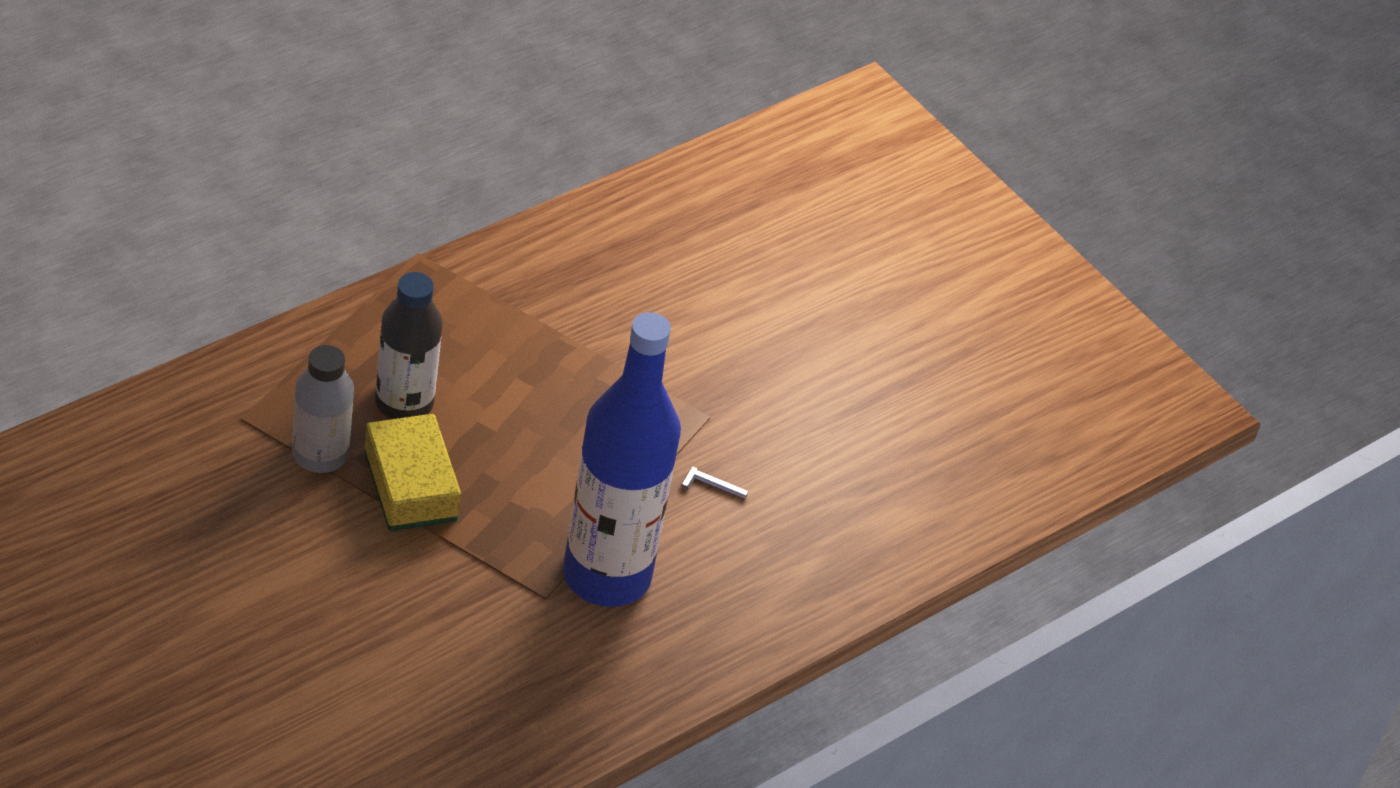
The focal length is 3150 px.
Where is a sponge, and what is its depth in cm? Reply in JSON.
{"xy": [412, 472], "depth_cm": 265.4}
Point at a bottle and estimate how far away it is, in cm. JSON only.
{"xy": [624, 476], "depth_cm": 251.3}
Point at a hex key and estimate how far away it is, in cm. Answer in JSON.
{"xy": [711, 482], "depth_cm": 273.9}
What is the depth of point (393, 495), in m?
2.635
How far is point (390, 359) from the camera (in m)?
2.691
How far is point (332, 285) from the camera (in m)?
3.784
